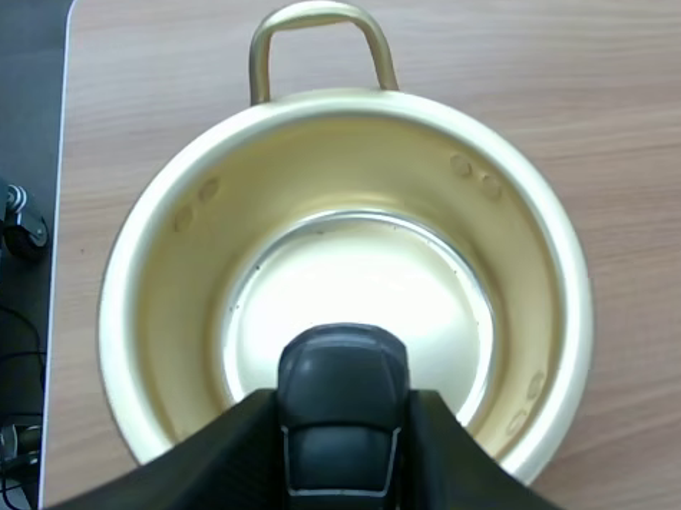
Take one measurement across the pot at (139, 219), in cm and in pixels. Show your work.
True span ≈ 16.1 cm
Edge pixels: (123, 226), (581, 249)
Apparent span = sqrt((581 - 123)^2 + (249 - 226)^2) = 459 px
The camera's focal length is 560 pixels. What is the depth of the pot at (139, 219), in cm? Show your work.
Distance from the camera = focal length * true span / apparent span = 560 * 16.1 / 459 = 19.6 cm
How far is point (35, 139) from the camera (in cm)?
110.1
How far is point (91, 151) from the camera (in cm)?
27.9
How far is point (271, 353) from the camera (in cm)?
23.7
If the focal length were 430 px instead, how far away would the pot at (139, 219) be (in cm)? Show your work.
Distance from the camera = focal length * true span / apparent span = 430 * 16.1 / 459 = 15.1 cm
